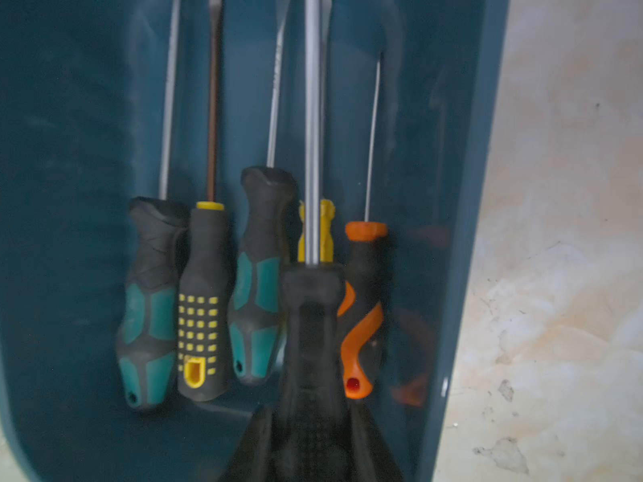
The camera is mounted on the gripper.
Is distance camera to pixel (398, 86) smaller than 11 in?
yep
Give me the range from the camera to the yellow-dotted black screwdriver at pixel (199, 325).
roughly 128 mm
